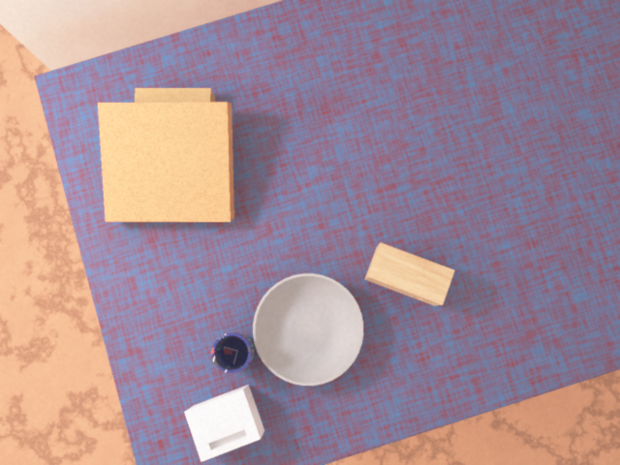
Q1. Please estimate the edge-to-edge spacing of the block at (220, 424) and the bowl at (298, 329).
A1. 0.037 metres.

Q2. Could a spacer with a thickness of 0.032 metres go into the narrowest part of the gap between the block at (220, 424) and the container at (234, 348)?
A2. Nope.

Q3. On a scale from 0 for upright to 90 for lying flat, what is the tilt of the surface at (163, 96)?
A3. 90 degrees.

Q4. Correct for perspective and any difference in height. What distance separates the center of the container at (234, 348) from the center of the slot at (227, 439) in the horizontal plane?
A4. 0.103 metres.

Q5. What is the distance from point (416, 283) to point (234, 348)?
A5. 0.248 metres.

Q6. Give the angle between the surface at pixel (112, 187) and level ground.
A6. 19 degrees.

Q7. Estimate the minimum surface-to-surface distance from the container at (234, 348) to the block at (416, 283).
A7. 0.167 metres.

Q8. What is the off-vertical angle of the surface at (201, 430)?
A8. 90 degrees.

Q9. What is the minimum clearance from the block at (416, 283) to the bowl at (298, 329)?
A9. 0.029 metres.

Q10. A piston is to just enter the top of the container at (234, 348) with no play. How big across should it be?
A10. 0.041 metres.

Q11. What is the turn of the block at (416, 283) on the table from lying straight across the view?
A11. 21 degrees.

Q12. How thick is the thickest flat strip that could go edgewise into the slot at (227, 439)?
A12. 0.009 metres.

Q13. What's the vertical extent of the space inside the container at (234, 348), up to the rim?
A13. 0.058 metres.

